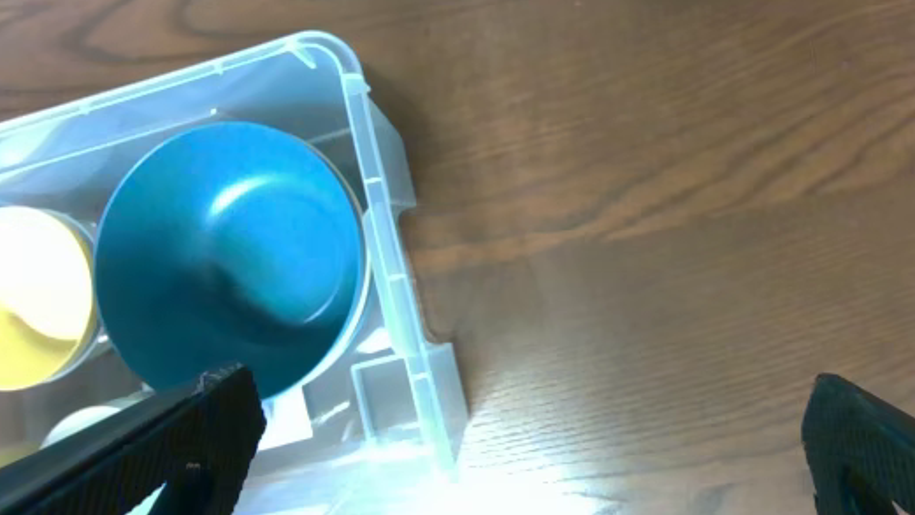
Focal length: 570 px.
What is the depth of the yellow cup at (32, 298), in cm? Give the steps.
Real size ≈ 11.6 cm
Edges: (32, 210), (32, 385)
Apparent size = 385 - 210 = 175 px
Distance = focal length * real size / apparent size = 570 * 11.6 / 175 = 37.8 cm
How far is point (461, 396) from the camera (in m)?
0.404
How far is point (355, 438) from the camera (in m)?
0.413
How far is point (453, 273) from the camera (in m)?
0.419
